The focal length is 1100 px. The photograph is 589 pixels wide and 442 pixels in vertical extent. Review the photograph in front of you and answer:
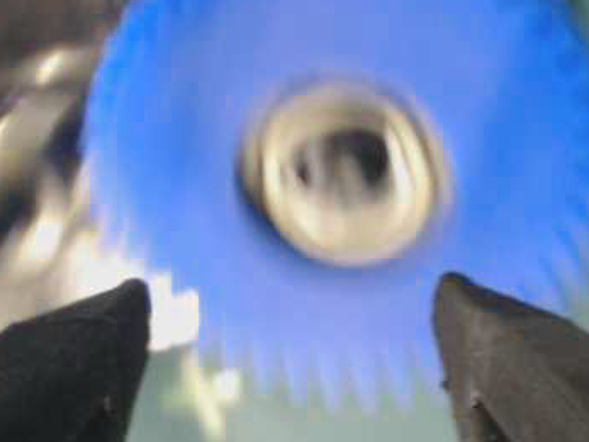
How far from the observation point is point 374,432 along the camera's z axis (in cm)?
31.4

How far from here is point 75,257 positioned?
283 mm

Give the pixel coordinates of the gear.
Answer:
(479, 107)

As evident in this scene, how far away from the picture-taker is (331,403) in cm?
31.0

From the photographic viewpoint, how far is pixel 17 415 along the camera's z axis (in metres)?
0.100

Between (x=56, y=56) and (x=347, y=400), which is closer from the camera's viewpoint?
(x=56, y=56)

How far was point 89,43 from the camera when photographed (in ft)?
0.809

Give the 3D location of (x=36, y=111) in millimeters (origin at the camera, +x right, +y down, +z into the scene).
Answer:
(-60, -25, 259)

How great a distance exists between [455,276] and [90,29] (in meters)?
0.127

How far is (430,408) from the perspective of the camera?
0.308 metres

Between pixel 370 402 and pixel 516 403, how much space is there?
0.656ft

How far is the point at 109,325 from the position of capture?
0.422ft

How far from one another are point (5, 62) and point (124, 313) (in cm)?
13.3

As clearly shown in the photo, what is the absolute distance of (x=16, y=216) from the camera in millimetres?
277

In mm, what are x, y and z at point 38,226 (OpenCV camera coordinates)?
(-65, 2, 279)
